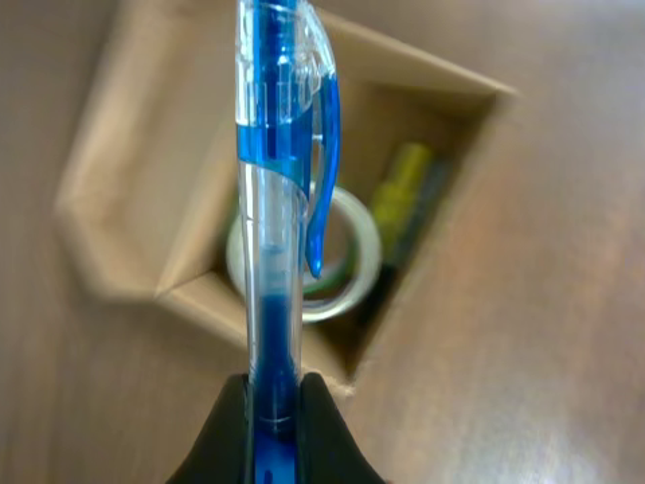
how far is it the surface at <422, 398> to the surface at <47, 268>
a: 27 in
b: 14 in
b: 14 in

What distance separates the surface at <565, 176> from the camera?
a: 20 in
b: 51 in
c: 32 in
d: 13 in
d: 13 in

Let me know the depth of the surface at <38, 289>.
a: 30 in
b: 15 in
b: 15 in

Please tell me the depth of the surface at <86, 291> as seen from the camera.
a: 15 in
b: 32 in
a: 15 in

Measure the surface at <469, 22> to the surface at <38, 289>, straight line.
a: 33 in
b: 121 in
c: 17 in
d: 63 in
c: 17 in

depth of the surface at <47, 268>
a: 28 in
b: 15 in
b: 15 in

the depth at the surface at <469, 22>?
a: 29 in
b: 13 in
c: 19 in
b: 13 in

